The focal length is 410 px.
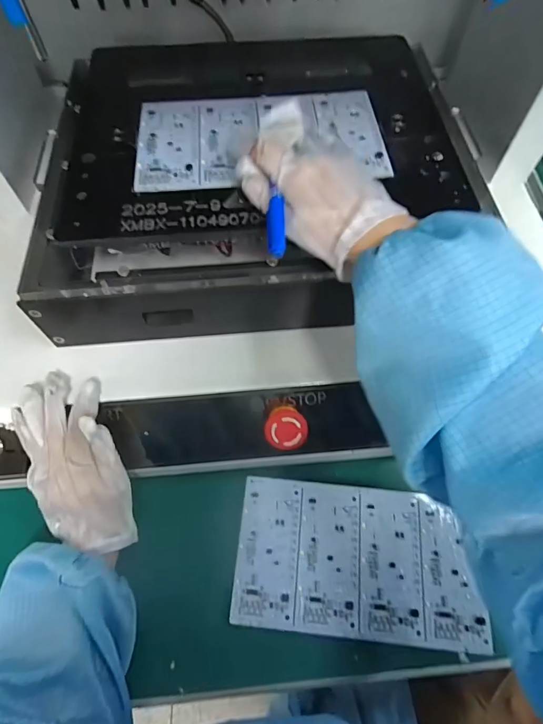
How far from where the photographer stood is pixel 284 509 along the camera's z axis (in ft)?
1.307

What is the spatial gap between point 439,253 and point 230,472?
0.313 m

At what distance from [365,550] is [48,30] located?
2.366 feet

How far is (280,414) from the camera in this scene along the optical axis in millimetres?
368

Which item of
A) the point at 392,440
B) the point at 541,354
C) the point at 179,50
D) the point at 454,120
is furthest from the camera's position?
the point at 179,50

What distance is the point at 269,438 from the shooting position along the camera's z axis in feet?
1.219

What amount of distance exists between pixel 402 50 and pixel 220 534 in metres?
0.547

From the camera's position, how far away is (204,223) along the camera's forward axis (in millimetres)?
333

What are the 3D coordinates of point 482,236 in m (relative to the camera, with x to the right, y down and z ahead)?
(0.118, -0.070, 0.231)

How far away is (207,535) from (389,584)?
180 mm

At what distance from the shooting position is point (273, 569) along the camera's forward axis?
1.232ft

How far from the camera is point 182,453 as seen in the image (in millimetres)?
580

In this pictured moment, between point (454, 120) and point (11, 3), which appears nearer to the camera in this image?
point (11, 3)

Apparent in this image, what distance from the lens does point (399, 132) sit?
0.372m

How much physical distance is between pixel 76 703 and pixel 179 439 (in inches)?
12.28

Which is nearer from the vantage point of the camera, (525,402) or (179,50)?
(525,402)

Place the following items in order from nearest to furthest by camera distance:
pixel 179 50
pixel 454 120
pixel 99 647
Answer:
pixel 99 647
pixel 454 120
pixel 179 50

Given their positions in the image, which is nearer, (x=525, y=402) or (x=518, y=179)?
(x=525, y=402)

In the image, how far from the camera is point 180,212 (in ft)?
1.115

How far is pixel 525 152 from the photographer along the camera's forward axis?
446 millimetres

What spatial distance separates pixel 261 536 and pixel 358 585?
96 millimetres

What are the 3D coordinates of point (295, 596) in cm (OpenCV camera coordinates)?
(2.2, 20.8, 36.6)

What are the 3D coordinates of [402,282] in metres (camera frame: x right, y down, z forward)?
(0.076, -0.046, 0.240)
